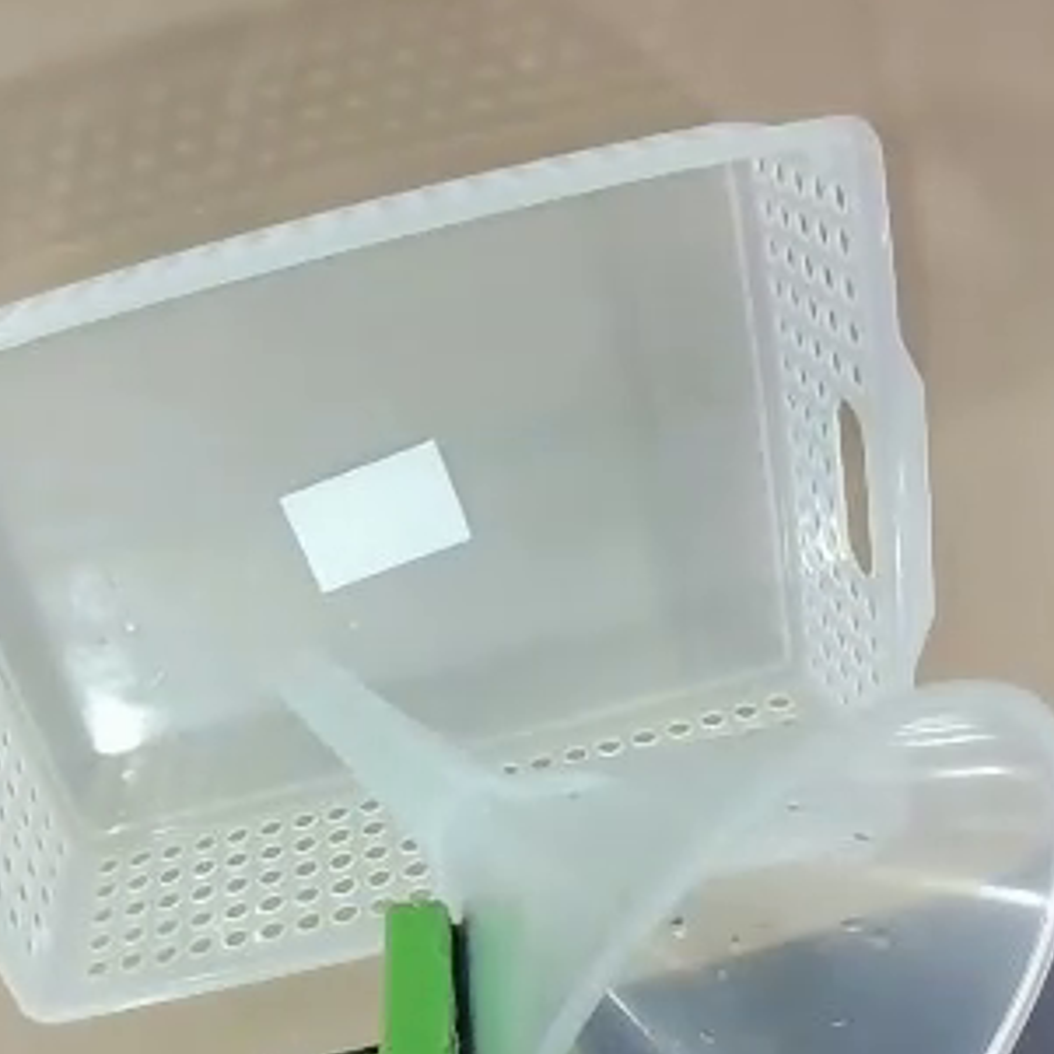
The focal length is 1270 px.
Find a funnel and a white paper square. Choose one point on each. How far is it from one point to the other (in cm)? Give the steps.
Funnel: pixel (796, 922), depth ≈ 16.1 cm
White paper square: pixel (386, 512), depth ≈ 38.8 cm
Offset in the image plane ≈ 9.9 cm
Depth offset = 38.8 - 16.1 = 22.7 cm
Straight-line distance = sqrt(offset in the image plane^2 + depth offset^2) = sqrt(9.9^2 + 22.7^2) = 24.8 cm
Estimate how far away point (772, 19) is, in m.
0.32
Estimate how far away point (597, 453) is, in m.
0.39
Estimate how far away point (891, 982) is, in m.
0.16
